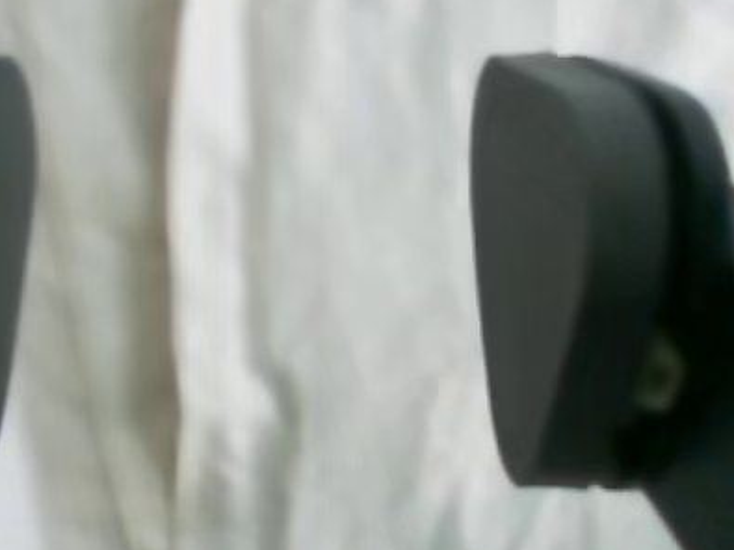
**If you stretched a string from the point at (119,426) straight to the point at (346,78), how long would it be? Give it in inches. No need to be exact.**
Around 4 inches.

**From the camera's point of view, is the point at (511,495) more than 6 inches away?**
Yes.

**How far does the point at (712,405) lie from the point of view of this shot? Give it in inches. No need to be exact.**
Around 3 inches.

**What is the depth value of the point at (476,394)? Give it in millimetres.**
Around 238 millimetres.

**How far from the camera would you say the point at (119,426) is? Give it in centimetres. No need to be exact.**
Around 22 centimetres.

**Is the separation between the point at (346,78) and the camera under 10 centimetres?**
No.

